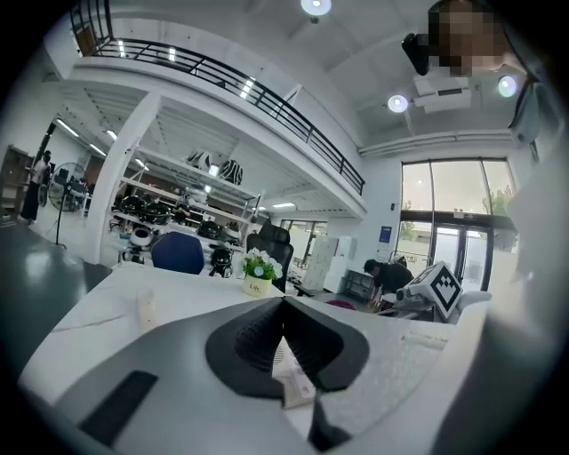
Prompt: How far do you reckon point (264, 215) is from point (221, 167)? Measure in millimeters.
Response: Around 3780 millimeters, point to point.

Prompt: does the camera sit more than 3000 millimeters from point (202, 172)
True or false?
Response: False

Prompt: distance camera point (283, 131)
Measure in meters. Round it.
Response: The depth is 1.90 meters.

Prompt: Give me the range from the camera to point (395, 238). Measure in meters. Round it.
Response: It's 2.88 meters away.

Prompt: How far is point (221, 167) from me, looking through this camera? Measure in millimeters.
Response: I'd estimate 1744 millimeters.

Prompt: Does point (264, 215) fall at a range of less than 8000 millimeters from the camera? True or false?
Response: True

